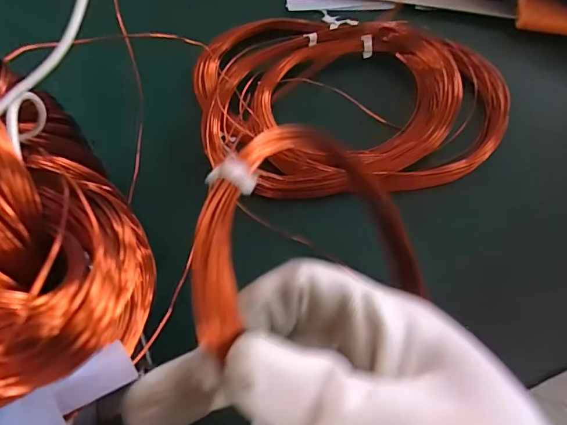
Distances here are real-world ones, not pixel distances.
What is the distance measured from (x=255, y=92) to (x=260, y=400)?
20.6 cm

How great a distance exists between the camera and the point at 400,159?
258 millimetres

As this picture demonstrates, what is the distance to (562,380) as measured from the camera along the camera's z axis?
95.4cm

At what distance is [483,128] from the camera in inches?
10.72

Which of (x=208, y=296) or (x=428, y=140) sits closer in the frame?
(x=208, y=296)

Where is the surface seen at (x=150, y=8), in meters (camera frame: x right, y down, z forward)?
(-0.143, -0.219, 0.457)

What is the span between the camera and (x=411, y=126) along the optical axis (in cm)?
27.0

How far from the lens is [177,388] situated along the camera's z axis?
0.424 feet

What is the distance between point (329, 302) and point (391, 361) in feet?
0.087

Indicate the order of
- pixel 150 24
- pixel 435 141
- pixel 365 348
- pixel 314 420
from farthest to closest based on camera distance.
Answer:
pixel 150 24
pixel 435 141
pixel 365 348
pixel 314 420

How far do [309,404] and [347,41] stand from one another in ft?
0.795

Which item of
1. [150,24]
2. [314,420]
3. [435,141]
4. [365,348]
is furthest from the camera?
[150,24]

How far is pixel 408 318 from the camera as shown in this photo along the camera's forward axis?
0.458ft

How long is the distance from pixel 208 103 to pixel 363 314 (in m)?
0.193

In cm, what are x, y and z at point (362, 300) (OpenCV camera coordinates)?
(2.6, 2.9, 14.2)

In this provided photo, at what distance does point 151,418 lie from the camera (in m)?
0.127

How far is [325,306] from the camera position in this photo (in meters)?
0.141

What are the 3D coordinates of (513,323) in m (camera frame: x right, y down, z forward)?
(0.147, 0.071, 0.271)

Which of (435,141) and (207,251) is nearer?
(207,251)

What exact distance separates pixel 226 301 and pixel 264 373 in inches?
0.88

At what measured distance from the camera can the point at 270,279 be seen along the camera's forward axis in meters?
0.142

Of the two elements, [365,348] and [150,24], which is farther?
[150,24]

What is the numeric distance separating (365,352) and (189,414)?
5.8 centimetres
